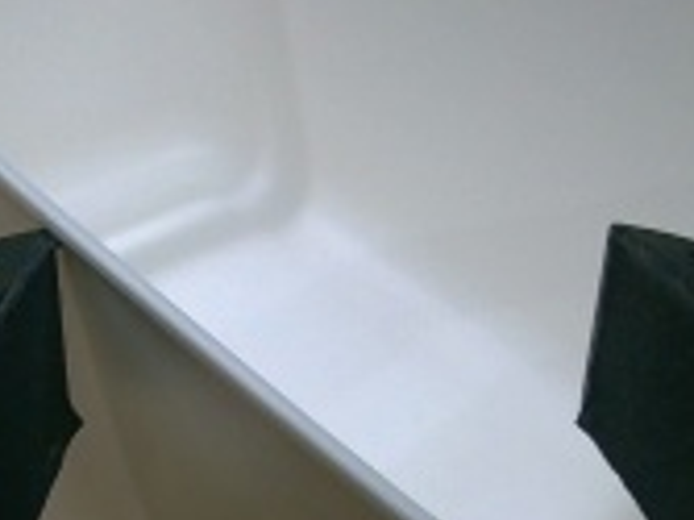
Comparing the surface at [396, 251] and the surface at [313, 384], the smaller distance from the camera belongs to the surface at [313, 384].
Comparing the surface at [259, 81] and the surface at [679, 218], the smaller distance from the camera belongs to the surface at [679, 218].
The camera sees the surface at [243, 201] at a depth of three hundred thirty-four millimetres.
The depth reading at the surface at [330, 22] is three hundred twenty-six millimetres.
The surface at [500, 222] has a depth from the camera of two hundred ninety-nine millimetres.
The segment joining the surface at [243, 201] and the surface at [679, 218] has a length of one hundred fifty-one millimetres.
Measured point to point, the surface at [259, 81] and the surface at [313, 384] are one hundred twenty millimetres apart.
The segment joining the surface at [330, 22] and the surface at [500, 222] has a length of ninety-five millimetres.
